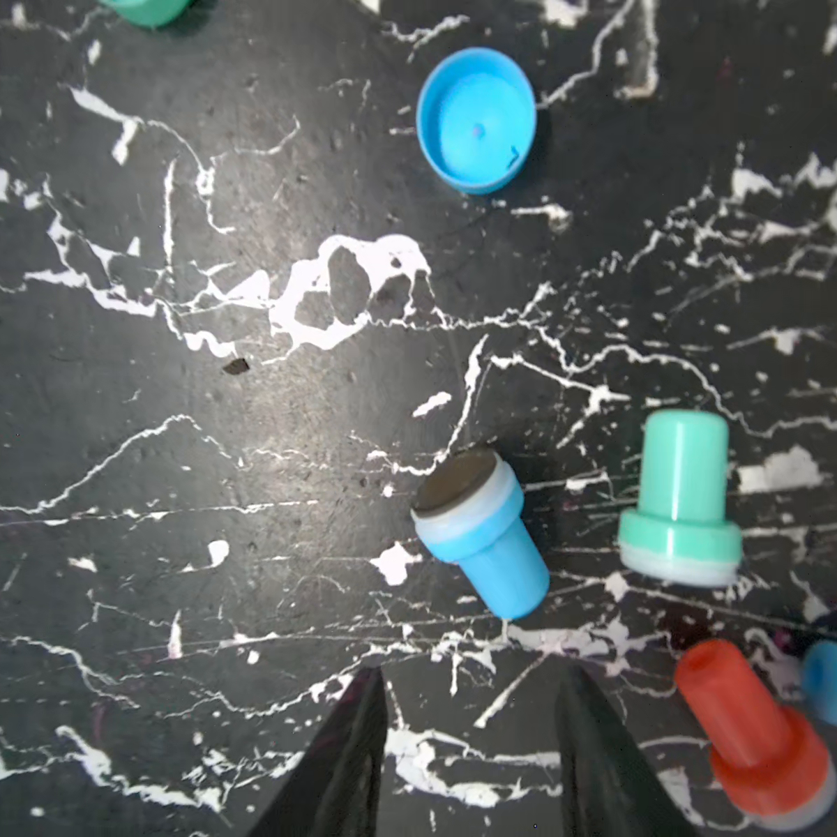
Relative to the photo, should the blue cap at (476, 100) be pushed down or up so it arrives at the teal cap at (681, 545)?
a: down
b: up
a: down
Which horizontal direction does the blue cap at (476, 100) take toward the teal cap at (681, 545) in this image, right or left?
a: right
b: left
a: right
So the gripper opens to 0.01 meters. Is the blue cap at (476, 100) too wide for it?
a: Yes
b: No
a: Yes
